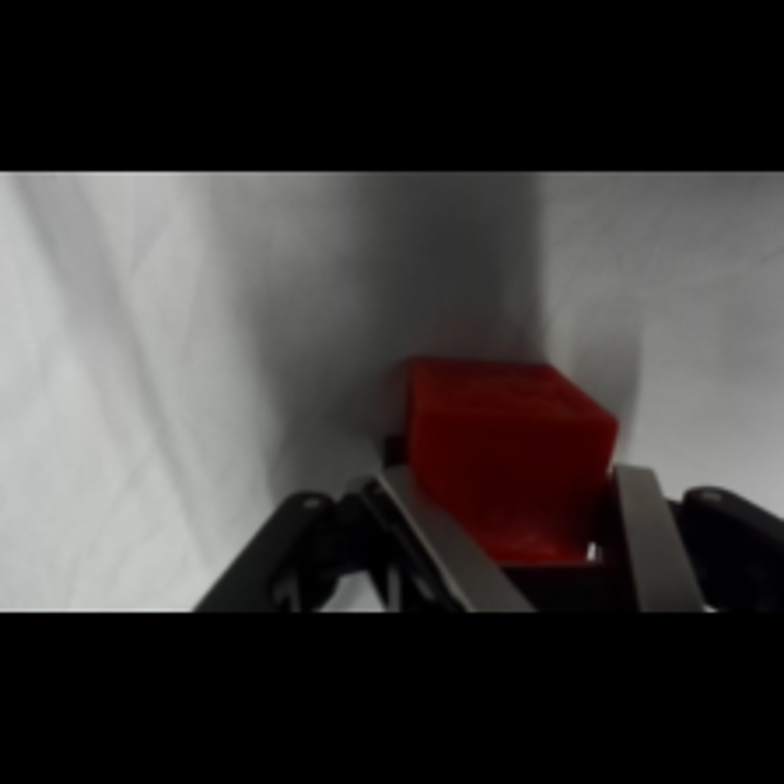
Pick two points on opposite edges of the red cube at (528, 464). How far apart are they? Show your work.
Physical size ~ 5.1 cm
Edge pixels: (411, 458), (607, 468)
Size in the image = sqrt((607 - 411)**2 + (468 - 458)**2) = 196 px
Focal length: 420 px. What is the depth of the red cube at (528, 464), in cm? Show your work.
Depth = focal length * physical size / size in the image = 420 * 5.1 / 196 = 10.9 cm
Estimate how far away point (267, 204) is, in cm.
13.9
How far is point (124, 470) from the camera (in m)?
0.17
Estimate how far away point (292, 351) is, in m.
0.15
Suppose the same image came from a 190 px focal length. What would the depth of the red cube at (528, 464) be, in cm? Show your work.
Depth = focal length * physical size / size in the image = 190 * 5.1 / 196 = 4.9 cm
